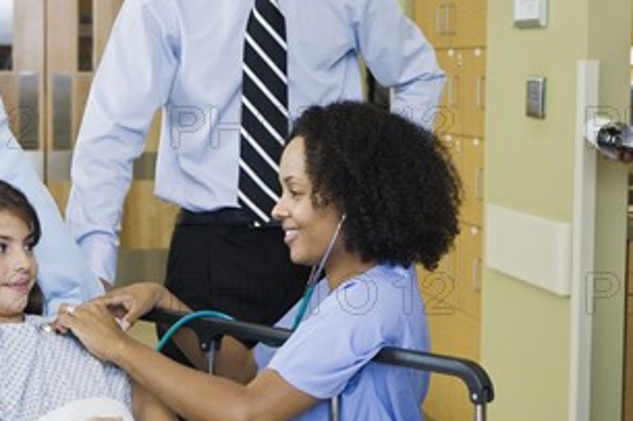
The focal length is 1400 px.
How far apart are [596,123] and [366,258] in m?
1.61

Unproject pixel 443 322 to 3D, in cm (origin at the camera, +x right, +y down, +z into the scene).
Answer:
(46, 41, 510)

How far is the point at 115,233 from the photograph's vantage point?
252 centimetres

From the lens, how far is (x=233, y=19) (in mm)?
2506

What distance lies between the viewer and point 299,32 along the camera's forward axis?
2.54m

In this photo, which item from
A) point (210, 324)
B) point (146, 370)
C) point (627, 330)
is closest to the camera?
point (146, 370)

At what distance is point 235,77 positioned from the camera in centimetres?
252

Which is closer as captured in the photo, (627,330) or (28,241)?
(28,241)

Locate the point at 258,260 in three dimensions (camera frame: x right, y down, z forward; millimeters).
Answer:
(-103, 89, 2508)

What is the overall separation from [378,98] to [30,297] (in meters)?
3.80

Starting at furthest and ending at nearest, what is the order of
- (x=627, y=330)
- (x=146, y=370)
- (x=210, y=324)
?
(x=627, y=330) > (x=210, y=324) > (x=146, y=370)

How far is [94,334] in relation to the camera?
2.07m

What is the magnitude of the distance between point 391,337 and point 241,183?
1.74ft

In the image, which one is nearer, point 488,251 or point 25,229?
point 25,229

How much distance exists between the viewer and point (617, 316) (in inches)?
150

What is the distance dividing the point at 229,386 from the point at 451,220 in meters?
0.45

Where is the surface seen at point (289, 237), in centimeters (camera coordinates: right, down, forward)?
(-4, 4, 216)

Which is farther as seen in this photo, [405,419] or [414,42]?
[414,42]

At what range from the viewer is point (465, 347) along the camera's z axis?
482 cm

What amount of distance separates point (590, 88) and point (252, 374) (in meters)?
1.57

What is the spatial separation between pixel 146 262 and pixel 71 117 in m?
0.75

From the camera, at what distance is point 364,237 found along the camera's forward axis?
213 cm

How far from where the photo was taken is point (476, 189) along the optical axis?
467cm
